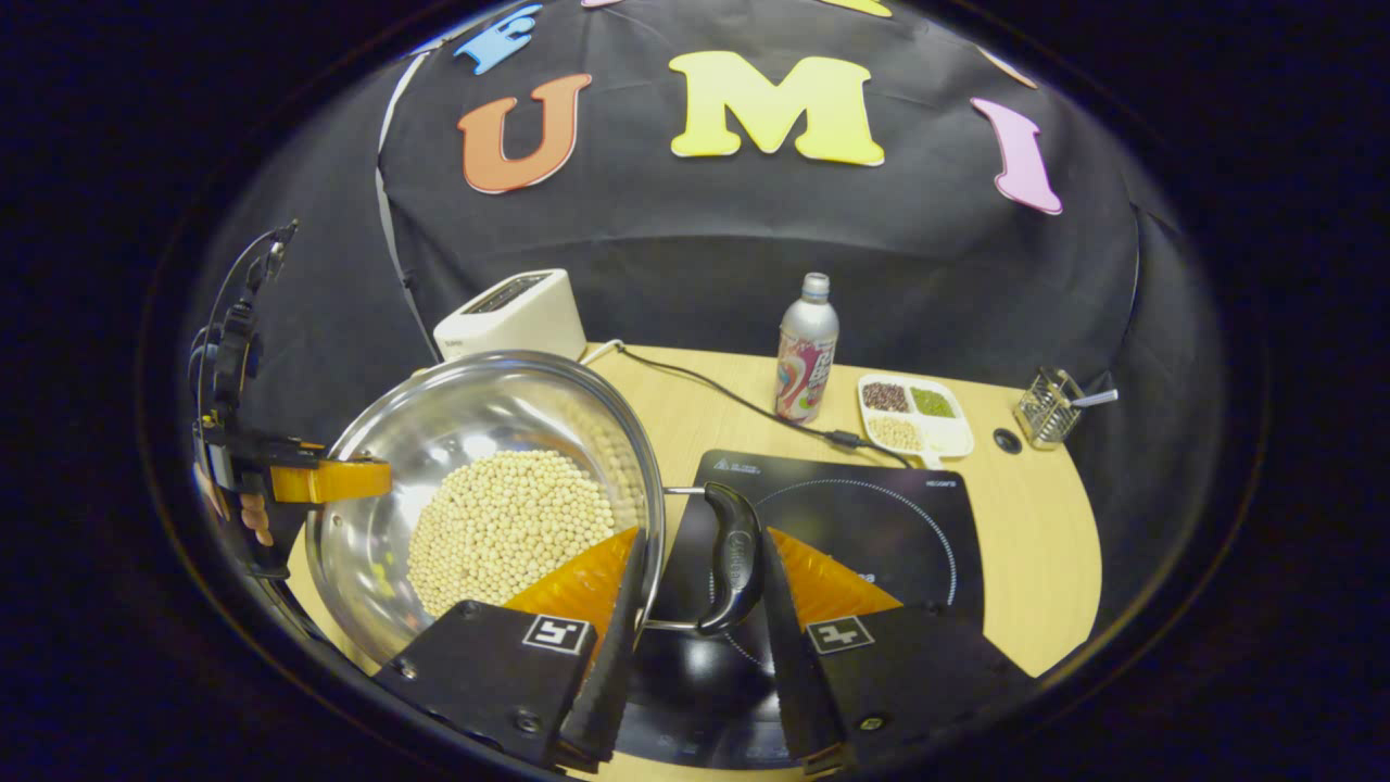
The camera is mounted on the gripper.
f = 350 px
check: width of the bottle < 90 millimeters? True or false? True.
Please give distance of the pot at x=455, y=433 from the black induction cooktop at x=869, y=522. They're about 337 millimeters apart.
